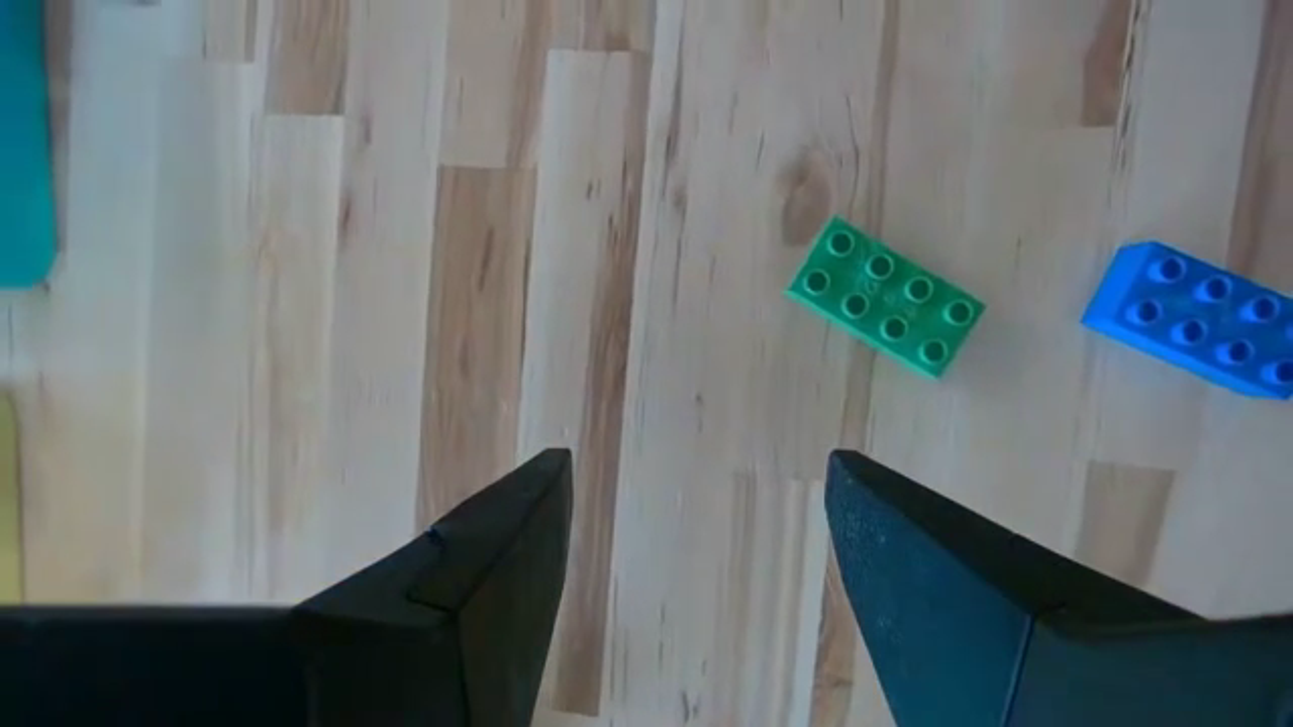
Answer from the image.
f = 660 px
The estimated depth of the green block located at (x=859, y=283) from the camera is 23.8 cm.
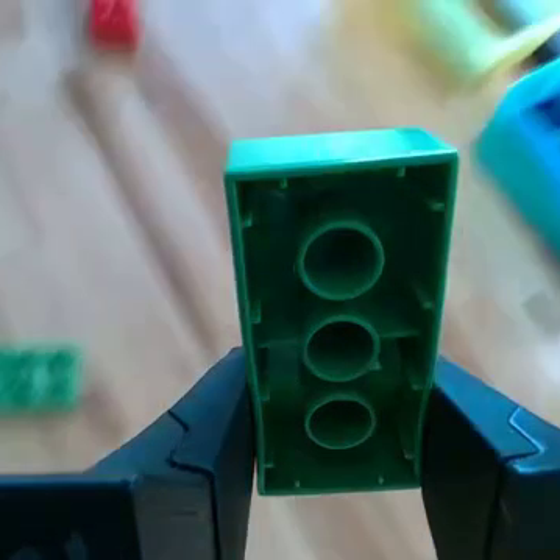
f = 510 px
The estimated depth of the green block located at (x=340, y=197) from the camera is 7.9 cm.
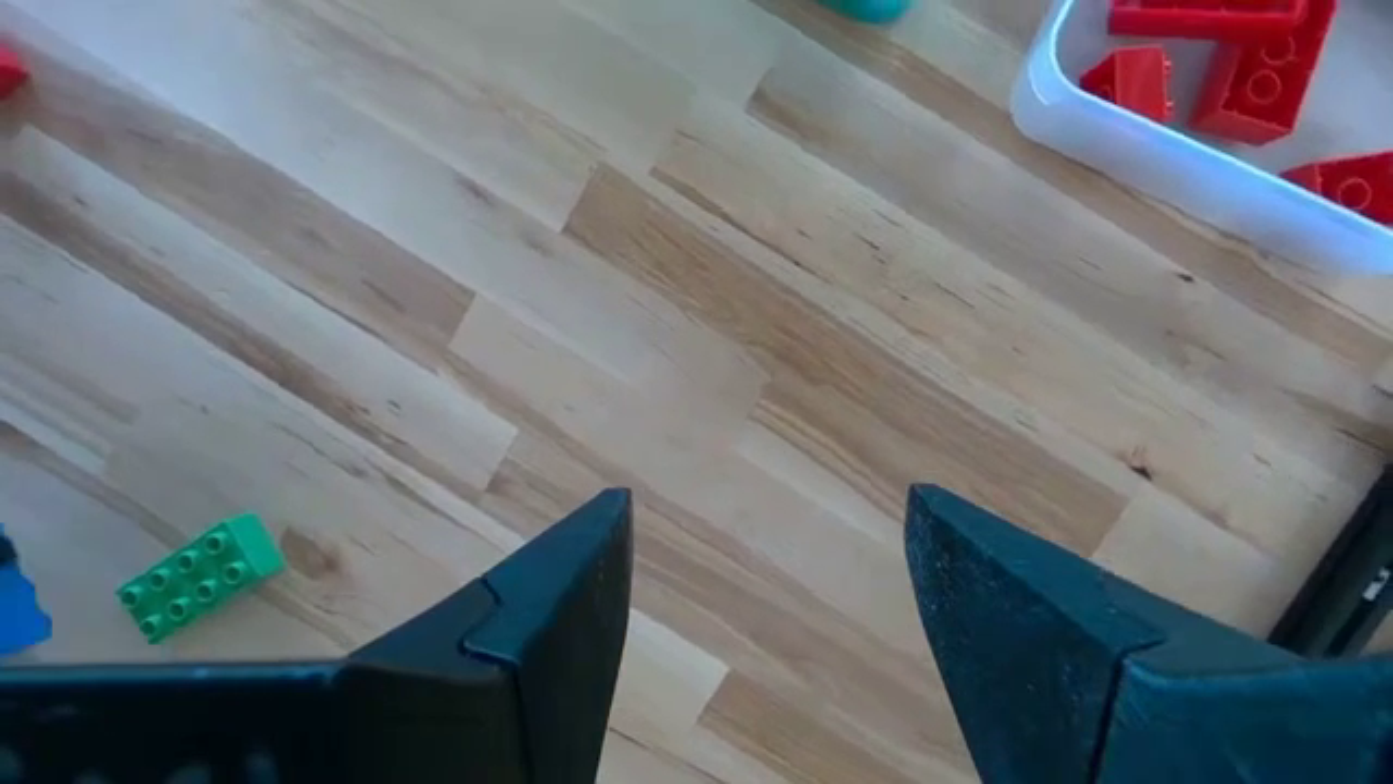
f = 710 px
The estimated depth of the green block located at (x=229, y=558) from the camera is 32.4 cm.
